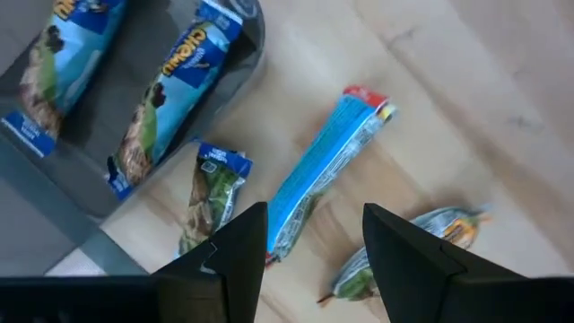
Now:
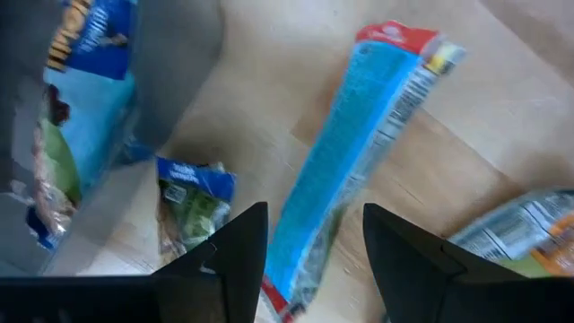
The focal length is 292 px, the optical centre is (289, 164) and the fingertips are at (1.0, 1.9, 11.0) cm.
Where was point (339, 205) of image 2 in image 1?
[315, 188]
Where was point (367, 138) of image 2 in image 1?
[339, 149]
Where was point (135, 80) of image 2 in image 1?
[204, 90]
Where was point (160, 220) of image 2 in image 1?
[195, 183]
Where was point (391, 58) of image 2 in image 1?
[359, 107]
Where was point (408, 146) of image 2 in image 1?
[363, 162]
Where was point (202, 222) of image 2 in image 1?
[225, 188]
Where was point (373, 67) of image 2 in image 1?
[349, 110]
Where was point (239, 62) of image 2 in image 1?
[269, 93]
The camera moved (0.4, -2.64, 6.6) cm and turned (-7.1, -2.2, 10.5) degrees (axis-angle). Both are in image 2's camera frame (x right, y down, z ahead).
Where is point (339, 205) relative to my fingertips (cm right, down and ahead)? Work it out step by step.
Same point in image 1: (315, 188)
Lens distortion: small
Corrected for the turn = (315, 188) rotated by (7.1, 2.2, -10.5) degrees = (327, 146)
Shift in y = 146 - 205 = -59 px
Pixels from centre = 146 - 164 = -18 px
Depth = (focal length × move down - pixels from centre × move ahead) / shift = (292 × (-2.64) - (-18) × 6.6) / (-59) = (-770.88 - (-118.8)) / (-59) = -652.08 / (-59) = 11.1 cm
Right of the camera = (x - centre x) × depth / focal length = (339 - 289) × 11.1 / 292 = 1.9 cm
Down from the camera = (y - centre y) × depth / focal length = (205 - 164) × 11.1 / 292 = 1.6 cm
Offset = (right, down, depth) - fingertips = (1.9, 1.6, 11.1) - (1.0, 1.9, 11.0) = (0.9, -0.3, 0.1) cm
Would closing now pinch that exact spot? yes
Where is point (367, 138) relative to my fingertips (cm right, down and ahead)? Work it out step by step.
Same point in image 1: (339, 149)
Lens distortion: small
Corrected for the turn = (339, 149) rotated by (7.1, 2.2, -10.5) degrees = (344, 102)
Shift in y = 102 - 138 = -36 px
Pixels from centre = 102 - 164 = -62 px
Depth = (focal length × move down - pixels from centre × move ahead) / shift = (292 × (-2.64) - (-62) × 6.6) / (-36) = (-770.88 - (-409.2)) / (-36) = -361.68 / (-36) = 10.0 cm
Right of the camera = (x - centre x) × depth / focal length = (367 - 289) × 10.0 / 292 = 2.7 cm
Down from the camera = (y - centre y) × depth / focal length = (138 - 164) × 10.0 / 292 = -0.9 cm
Offset = (right, down, depth) - fingertips = (2.7, -0.9, 10.0) - (1.0, 1.9, 11.0) = (1.7, -2.8, -1.0) cm
Would closing now pinch that exact spot? no
